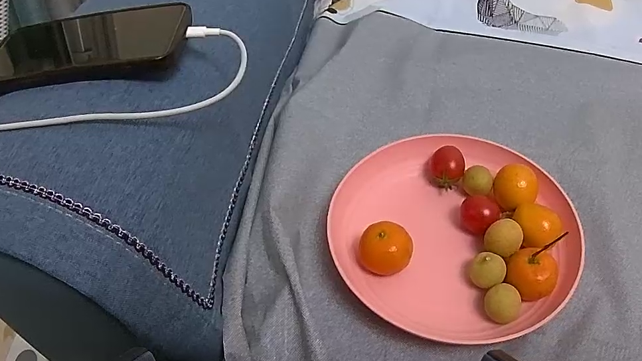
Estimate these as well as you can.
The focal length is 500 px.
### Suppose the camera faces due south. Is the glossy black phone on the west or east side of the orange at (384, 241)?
east

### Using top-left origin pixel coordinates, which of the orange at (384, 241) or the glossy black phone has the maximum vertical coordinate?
the orange

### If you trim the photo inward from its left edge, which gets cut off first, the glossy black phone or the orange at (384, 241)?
the glossy black phone

